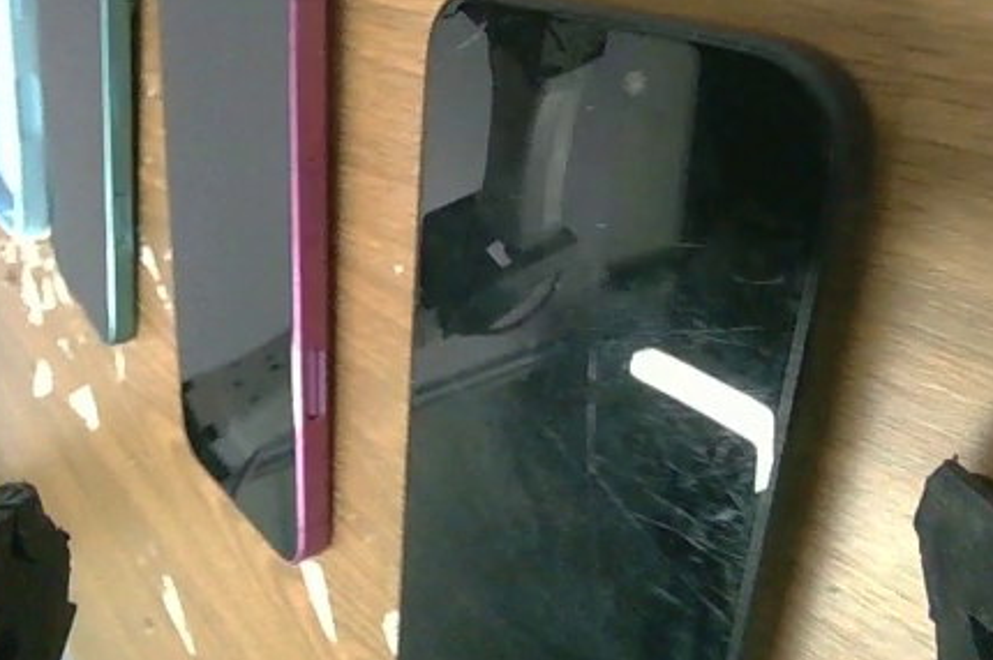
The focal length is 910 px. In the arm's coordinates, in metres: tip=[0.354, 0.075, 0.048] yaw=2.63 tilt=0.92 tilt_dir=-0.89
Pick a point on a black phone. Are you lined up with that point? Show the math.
Black phone: at (647, 183)
Going straight down, the gripper lands at: (671, 456)
Offset right in the picture ~ -0.003 m
Offset up in the picture ~ 0.035 m
Picture right, in the arm's axes = (cos(yaw), sin(yaw)) = (cos(2.63), sin(2.63)) = (-0.872, 0.490)
Picture up, in the arm's axes = (-sin(yaw), cos(yaw)) = (-0.490, -0.872)
Move = offset right * picture right + offset up * picture up = -0.003 * (-0.872, 0.490) + 0.035 * (-0.490, -0.872) = (-0.015, -0.032) m
Target = tip + move = (0.354, 0.075) + (-0.015, -0.032) = (0.339, 0.043) m
Distance to move = sqrt((-0.015)**2 + (-0.032)**2) = 0.035 m
Lined up (within 0.02 m)? 0.035 >= 0.02, so no
